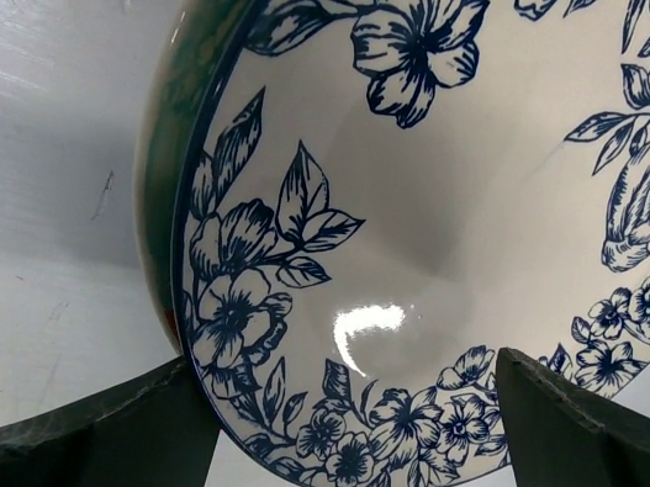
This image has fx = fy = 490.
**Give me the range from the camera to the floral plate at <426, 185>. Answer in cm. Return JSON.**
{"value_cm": 15.3}

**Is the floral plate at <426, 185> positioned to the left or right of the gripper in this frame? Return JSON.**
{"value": "right"}

